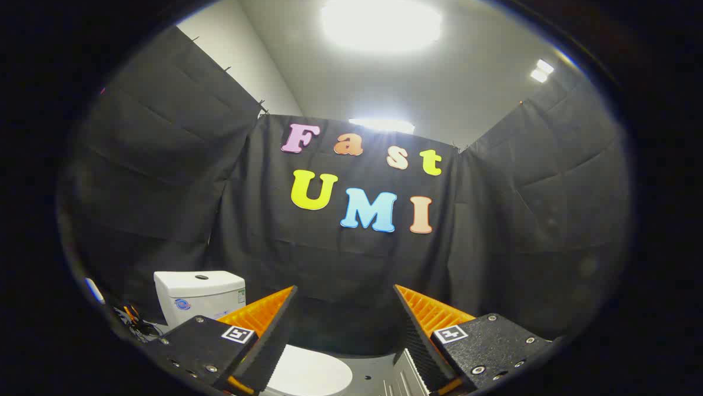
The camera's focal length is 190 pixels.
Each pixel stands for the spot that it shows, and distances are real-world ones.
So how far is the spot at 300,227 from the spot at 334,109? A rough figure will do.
approx. 2.9 meters
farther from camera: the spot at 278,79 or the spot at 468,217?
the spot at 278,79
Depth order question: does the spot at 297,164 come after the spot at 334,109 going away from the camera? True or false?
false
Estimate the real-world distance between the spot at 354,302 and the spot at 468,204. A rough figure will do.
approx. 1.1 meters
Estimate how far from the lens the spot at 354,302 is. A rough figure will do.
approx. 1.1 meters
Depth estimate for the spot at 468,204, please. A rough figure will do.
approx. 1.2 meters
